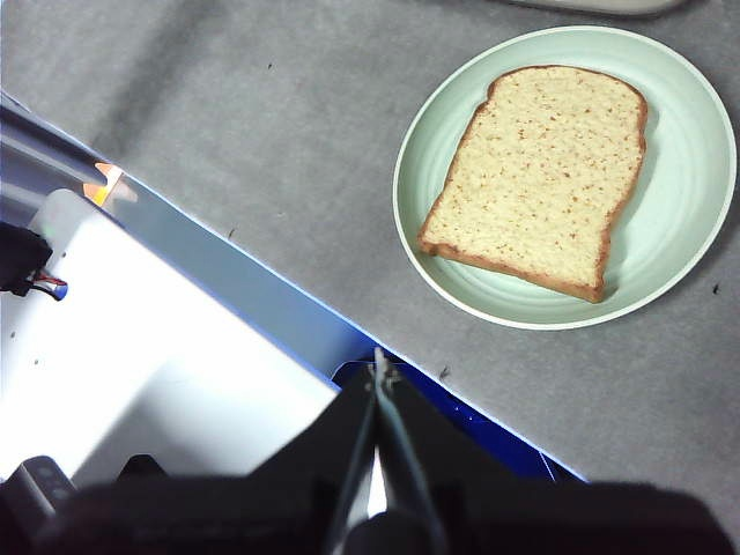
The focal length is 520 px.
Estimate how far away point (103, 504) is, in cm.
5.4
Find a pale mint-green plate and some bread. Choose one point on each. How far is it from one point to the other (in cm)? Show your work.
Pale mint-green plate: pixel (668, 224), depth ≈ 30.0 cm
Bread: pixel (540, 182), depth ≈ 31.9 cm
Offset in the image plane ≈ 7.3 cm
Depth offset = 31.9 − 30.0 = 1.9 cm
Distance = √(offset in the image plane² + depth offset²) = √(7.3² + 1.9²) = 7.5 cm
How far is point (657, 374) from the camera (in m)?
0.289
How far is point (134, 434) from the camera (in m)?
0.420
